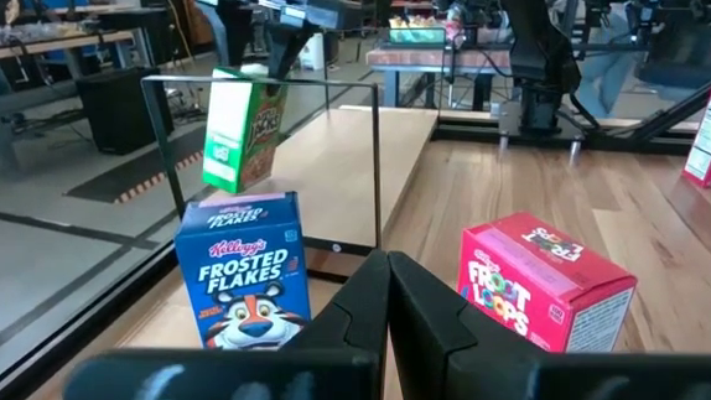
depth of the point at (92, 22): 2998 millimeters
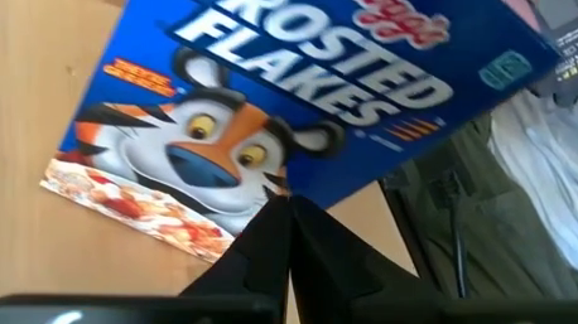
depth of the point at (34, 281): 110 millimeters
